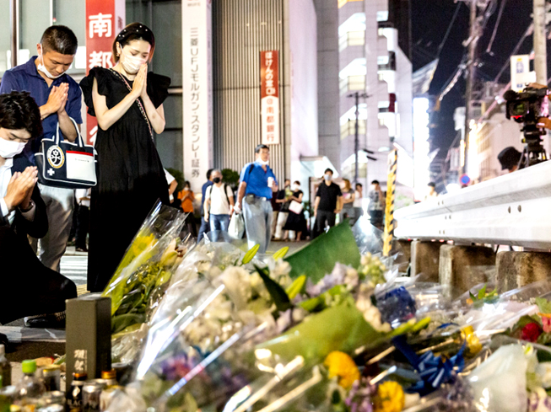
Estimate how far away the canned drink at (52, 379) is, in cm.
186.1
